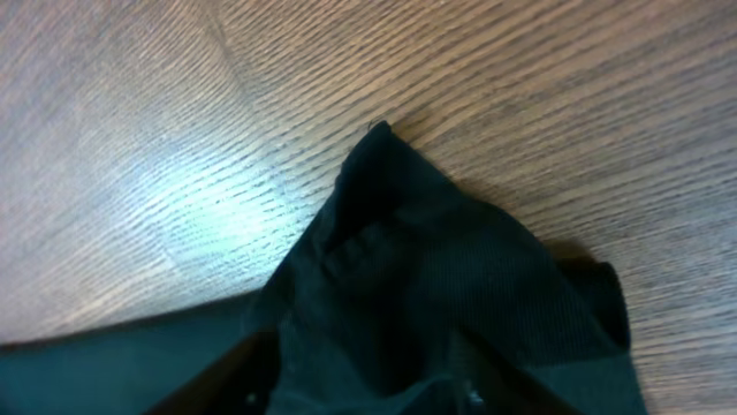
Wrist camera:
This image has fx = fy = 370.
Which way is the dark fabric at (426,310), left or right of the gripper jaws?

Hmm, right.

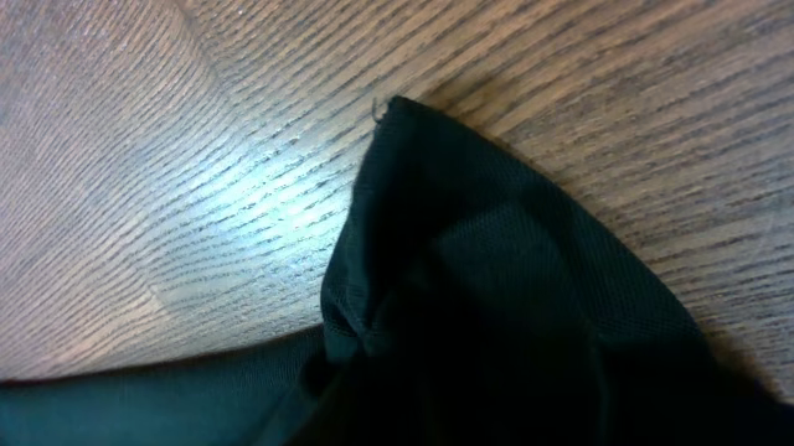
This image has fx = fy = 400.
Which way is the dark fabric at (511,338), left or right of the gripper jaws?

Hmm, right.

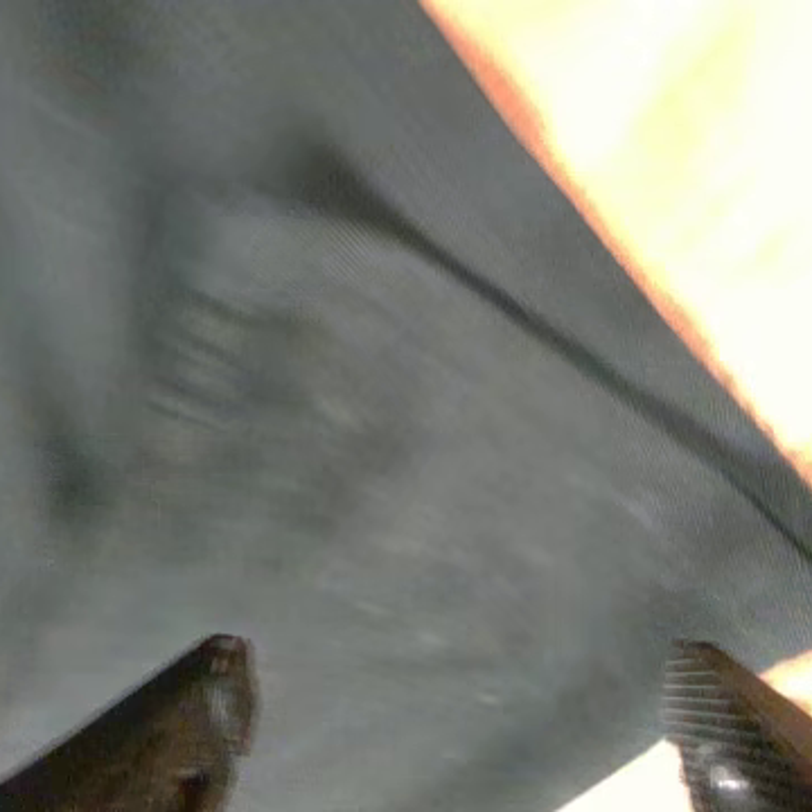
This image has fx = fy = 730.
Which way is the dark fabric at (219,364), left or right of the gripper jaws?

Hmm, left.

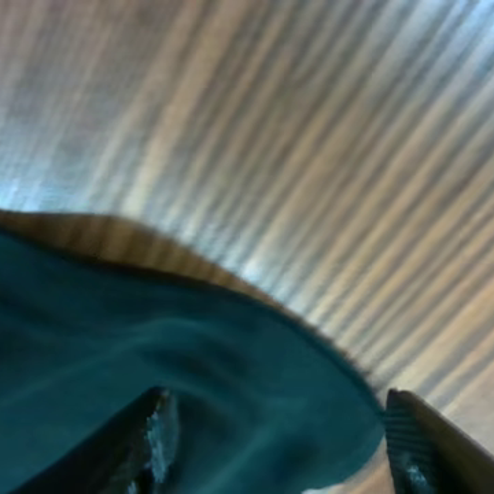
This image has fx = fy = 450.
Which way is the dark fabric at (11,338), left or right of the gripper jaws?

Hmm, left.

